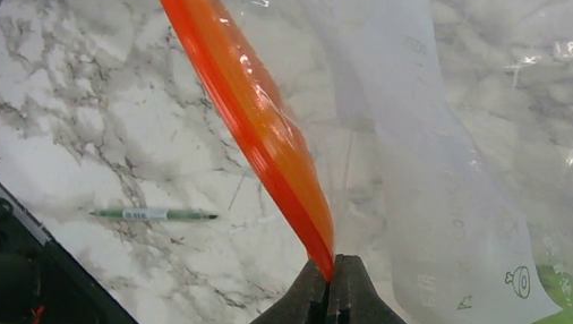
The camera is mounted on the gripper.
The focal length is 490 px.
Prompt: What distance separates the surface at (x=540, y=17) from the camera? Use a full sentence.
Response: In camera coordinates, the surface at (x=540, y=17) has a depth of 28.9cm.

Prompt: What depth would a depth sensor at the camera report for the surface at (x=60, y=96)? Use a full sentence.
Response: Measured from the camera, the surface at (x=60, y=96) is 51.2cm away.

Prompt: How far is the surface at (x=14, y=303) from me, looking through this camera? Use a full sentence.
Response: The estimated depth of the surface at (x=14, y=303) from the camera is 44.3cm.

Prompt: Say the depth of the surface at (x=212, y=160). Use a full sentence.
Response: The surface at (x=212, y=160) lies at roughly 40.1cm from the camera.

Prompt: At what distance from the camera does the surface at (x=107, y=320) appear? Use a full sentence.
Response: The surface at (x=107, y=320) appears at a camera distance of 42.7cm.

